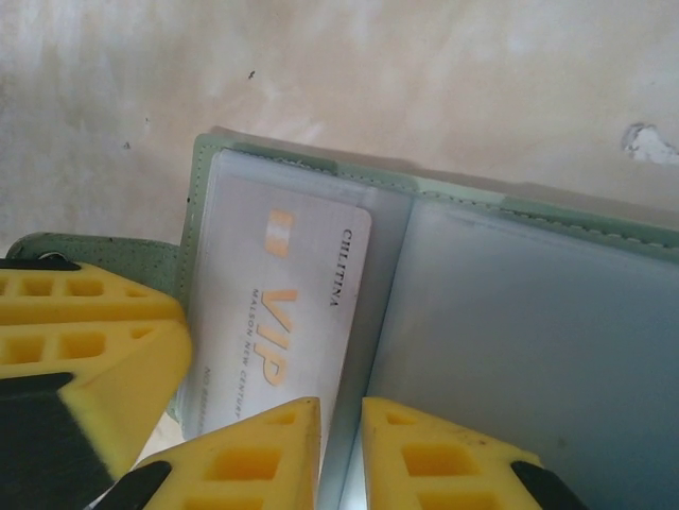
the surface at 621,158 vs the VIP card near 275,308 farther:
The VIP card near 275,308.
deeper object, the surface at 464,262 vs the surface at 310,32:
The surface at 310,32.
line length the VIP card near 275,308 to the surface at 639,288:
3.0 inches.
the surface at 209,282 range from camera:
5.0 inches.
